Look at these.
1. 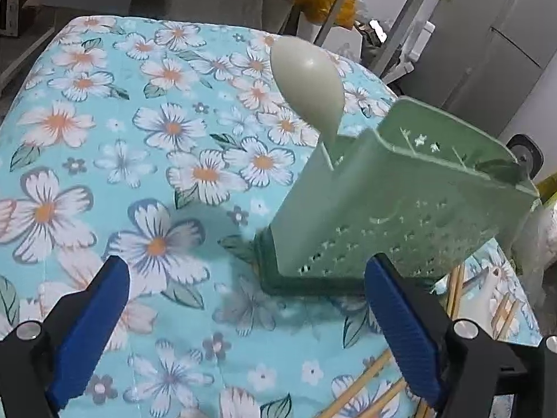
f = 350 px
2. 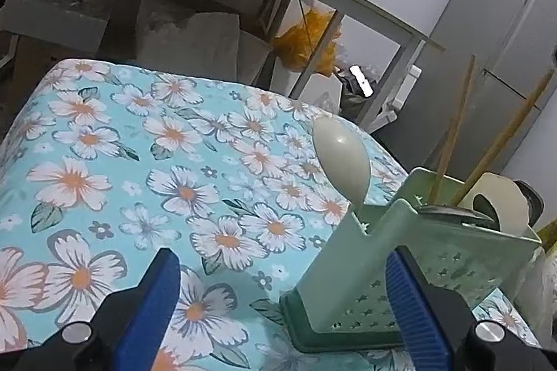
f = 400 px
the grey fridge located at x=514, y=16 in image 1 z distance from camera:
1.36 metres
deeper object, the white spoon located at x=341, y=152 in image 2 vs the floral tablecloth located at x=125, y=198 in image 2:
the floral tablecloth
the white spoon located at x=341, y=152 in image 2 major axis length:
0.06 metres
